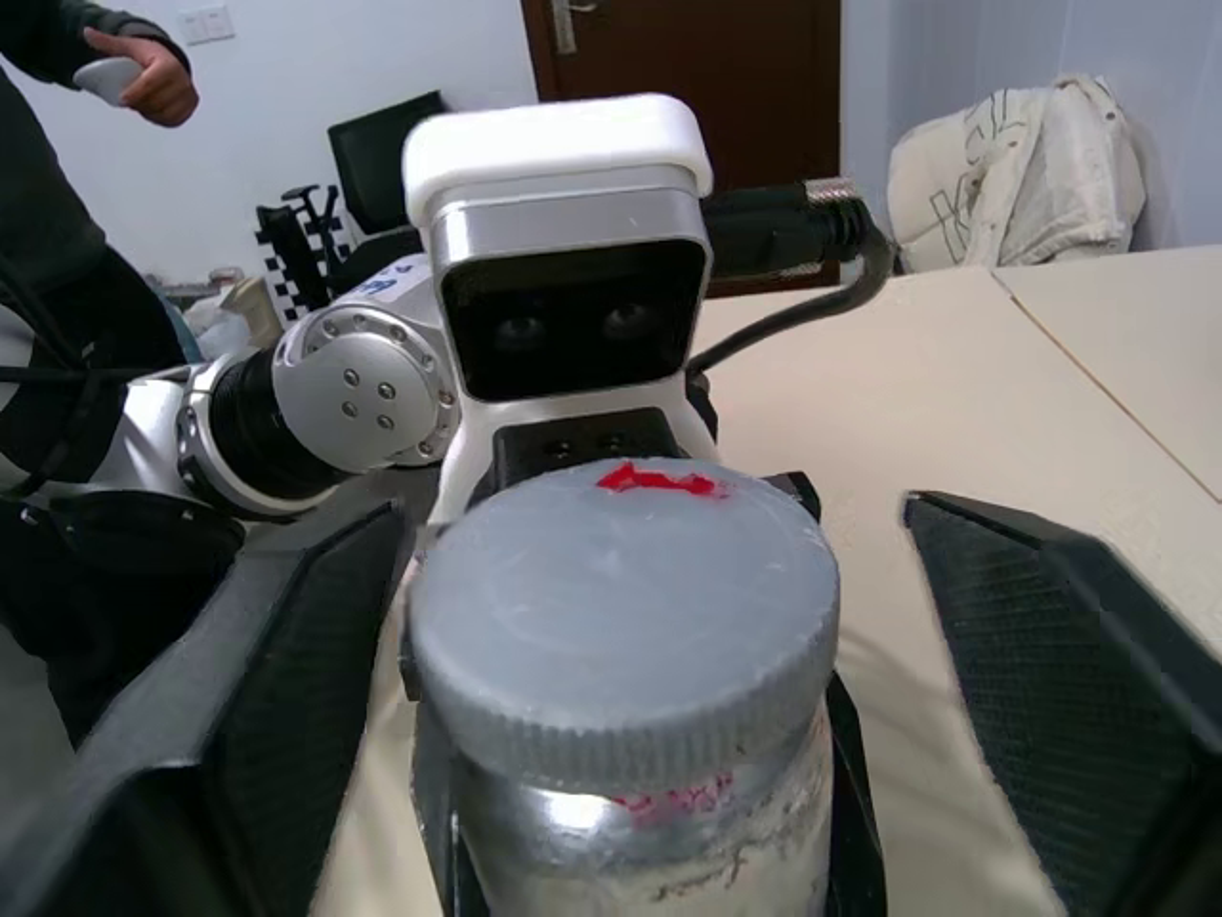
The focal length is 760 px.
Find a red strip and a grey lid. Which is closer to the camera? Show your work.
Red strip: pixel (625, 478), depth ≈ 9.6 cm
Grey lid: pixel (631, 639), depth ≈ 7.0 cm
Comparison: 7.0 < 9.6
Answer: grey lid
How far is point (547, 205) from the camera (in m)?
0.108
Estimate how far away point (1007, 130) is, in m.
1.056
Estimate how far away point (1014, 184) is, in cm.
101.2
